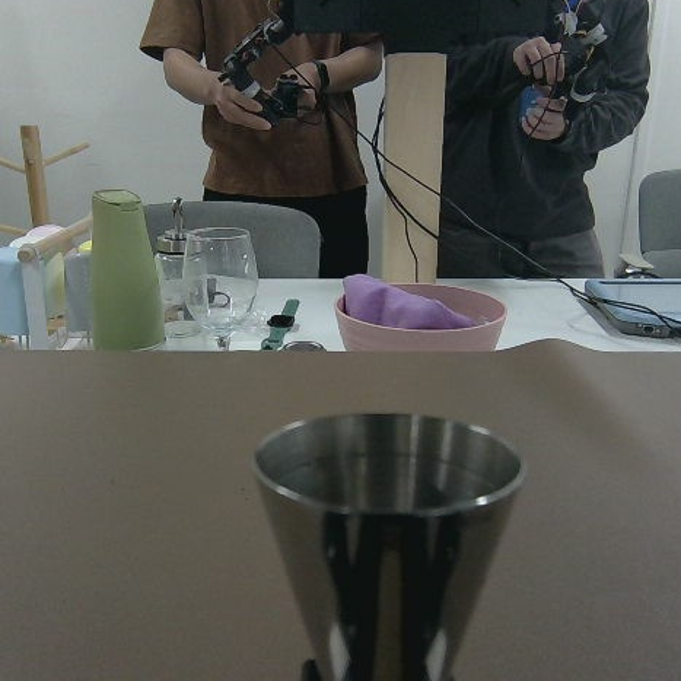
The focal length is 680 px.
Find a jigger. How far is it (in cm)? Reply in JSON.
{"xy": [395, 528], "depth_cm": 16.2}
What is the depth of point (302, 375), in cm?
55.5
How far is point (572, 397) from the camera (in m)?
0.51
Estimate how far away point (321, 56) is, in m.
1.51
